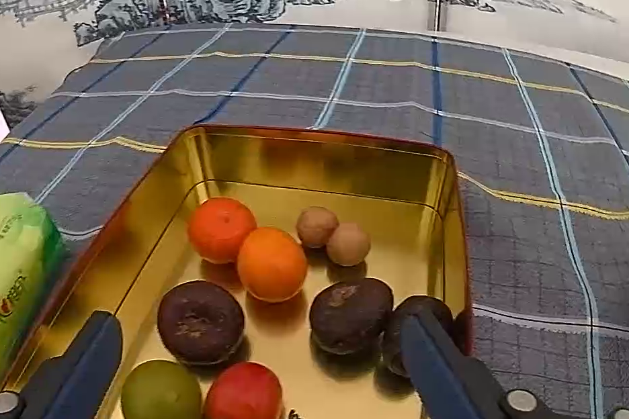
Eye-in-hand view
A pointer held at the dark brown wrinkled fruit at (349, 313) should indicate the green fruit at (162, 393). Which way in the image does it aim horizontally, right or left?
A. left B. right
A

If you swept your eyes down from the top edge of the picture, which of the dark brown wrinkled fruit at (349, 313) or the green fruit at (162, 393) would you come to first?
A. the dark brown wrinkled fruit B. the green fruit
A

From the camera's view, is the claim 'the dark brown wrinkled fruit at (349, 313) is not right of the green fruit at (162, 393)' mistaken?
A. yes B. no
A

